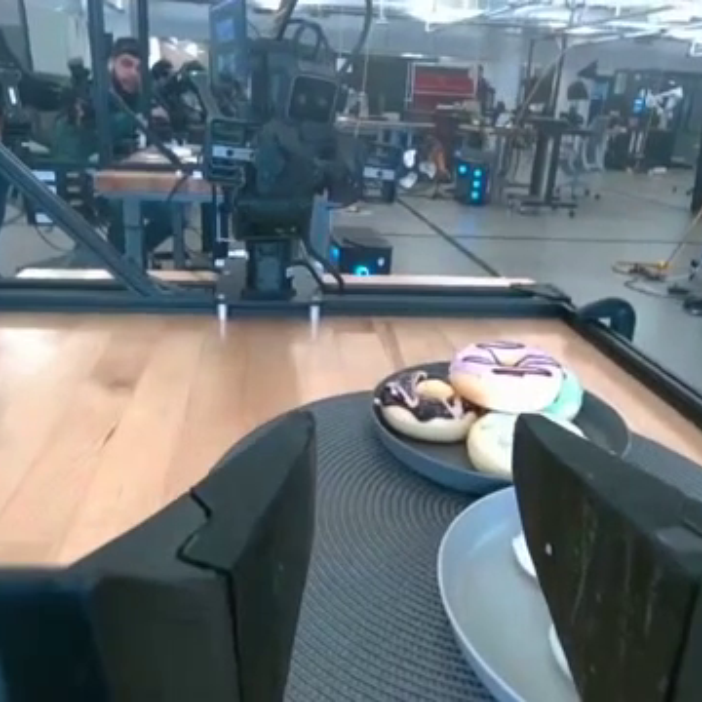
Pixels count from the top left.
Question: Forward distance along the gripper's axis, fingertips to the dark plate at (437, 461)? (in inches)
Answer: 10.5 in

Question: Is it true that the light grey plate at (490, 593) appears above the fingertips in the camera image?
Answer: no

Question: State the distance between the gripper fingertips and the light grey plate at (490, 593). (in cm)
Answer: 25.4 cm

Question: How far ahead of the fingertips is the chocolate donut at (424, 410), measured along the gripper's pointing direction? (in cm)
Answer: 32.5 cm

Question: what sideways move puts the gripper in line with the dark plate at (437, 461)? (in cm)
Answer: right 4.7 cm

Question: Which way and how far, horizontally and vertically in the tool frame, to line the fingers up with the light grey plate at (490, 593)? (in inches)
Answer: right 2.5 in / down 7.1 in

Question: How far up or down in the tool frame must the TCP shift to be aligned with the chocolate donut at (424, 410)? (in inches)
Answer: down 5.9 in

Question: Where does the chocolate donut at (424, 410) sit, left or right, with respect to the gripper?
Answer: right

